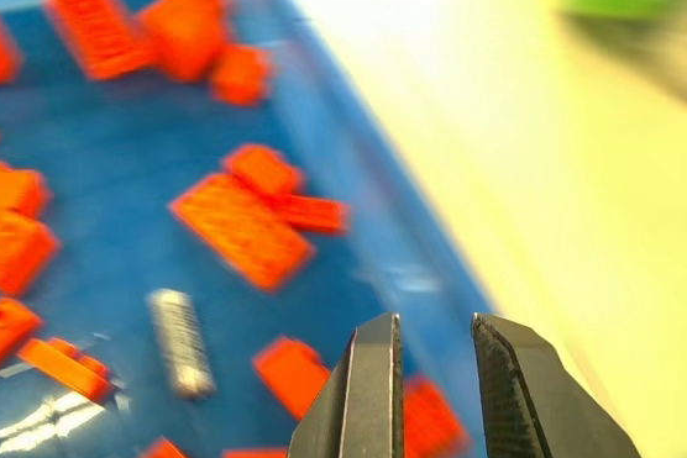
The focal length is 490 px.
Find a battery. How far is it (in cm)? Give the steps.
Location: (174, 316)
Endpoints: (161, 348), (200, 338)
Size in pixels = √((200 - 161)² + (348 - 338)²) = 40 px
True size ≈ 1.7 cm
Distance = focal length × true size / size in pixels = 490 × 1.7 / 40 = 20.8 cm
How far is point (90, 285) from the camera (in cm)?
21.5
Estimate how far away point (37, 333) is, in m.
0.20
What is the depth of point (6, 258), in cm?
20.6
